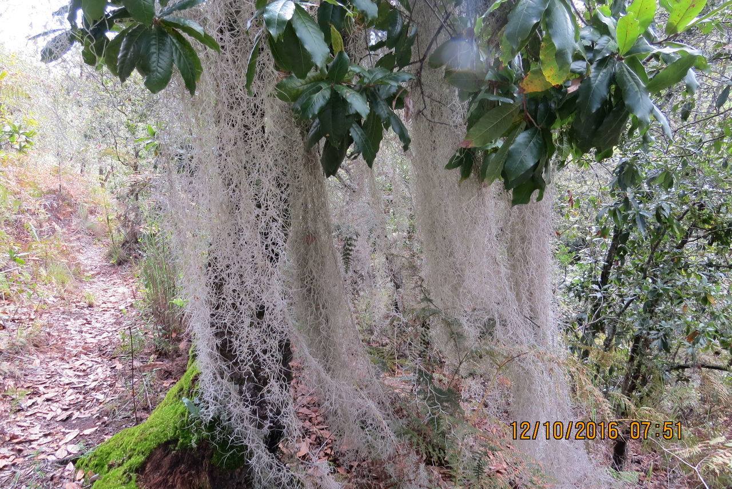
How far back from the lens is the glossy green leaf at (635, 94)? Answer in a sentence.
The glossy green leaf at (635, 94) is at a depth of 73.1 cm.
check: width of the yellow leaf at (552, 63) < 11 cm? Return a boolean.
True
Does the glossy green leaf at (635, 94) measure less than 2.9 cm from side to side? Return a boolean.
False
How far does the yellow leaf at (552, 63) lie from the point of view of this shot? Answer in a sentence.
The estimated depth of the yellow leaf at (552, 63) from the camera is 74.1 cm.
